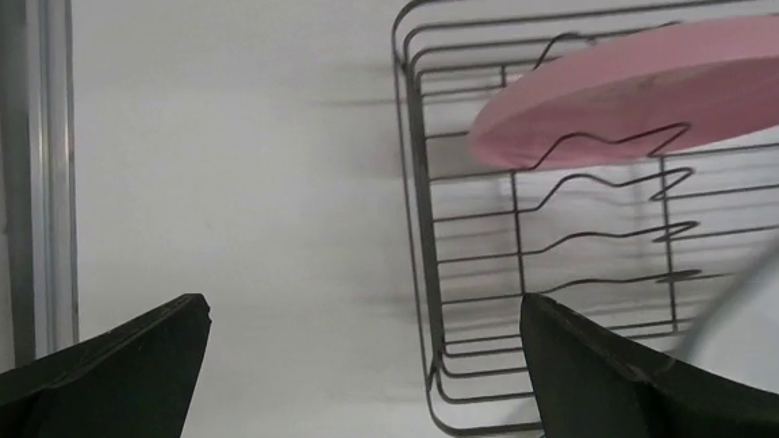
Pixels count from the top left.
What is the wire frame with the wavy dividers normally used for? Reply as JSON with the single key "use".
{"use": "holding plates upright to drain and dry"}

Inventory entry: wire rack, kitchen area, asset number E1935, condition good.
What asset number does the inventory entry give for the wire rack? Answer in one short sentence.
The asset number is E1935.

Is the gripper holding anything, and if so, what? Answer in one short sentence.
The gripper is open and isn't holding anything.

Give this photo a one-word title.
Dishrack

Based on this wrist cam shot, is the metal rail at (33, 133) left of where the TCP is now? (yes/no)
Yes

